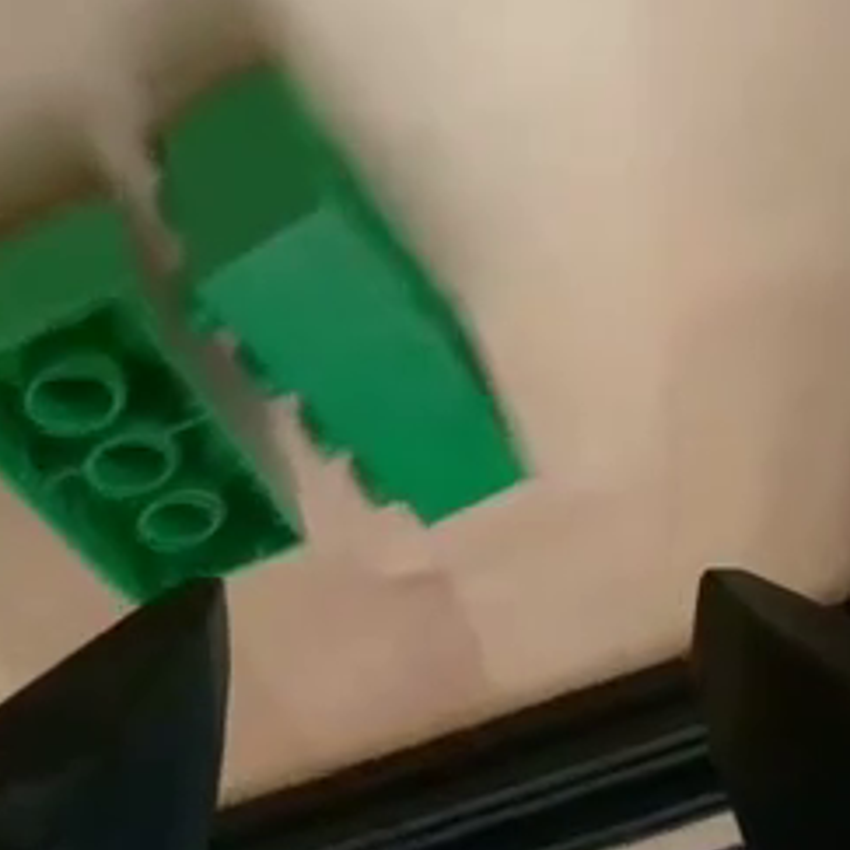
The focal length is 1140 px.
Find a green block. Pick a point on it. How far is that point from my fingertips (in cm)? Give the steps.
Where the fingertips would meet: pixel (464, 650), depth ≈ 10.9 cm
Green block: pixel (61, 376), depth ≈ 15.6 cm
Forward = object depth − fingertip depth = 15.6 − 10.9 = 4.7 cm
Right of the fingertips ≈ -5.1 cm
Down from the fingertips ≈ -3.0 cm
Distance = √(forward² + right² + down²) = √(4.7² + (-5.1)² + (-3.0)²) = 7.6 cm
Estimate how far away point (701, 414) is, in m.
0.231
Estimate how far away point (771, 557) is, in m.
0.282
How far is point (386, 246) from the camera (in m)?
0.149
